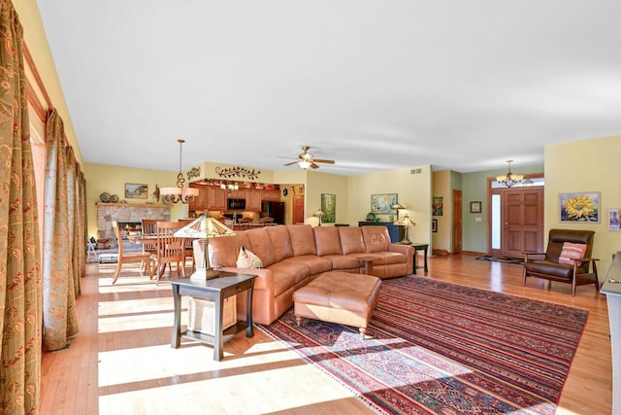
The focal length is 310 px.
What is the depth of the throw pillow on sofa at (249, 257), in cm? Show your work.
Edge pixels: (236, 263), (262, 263)
Physical size ≈ 31.0 cm
Apparent size = 262 − 236 = 26 px
Depth = focal length × physical size / apparent size = 310 × 31.0 / 26 = 369.6 cm
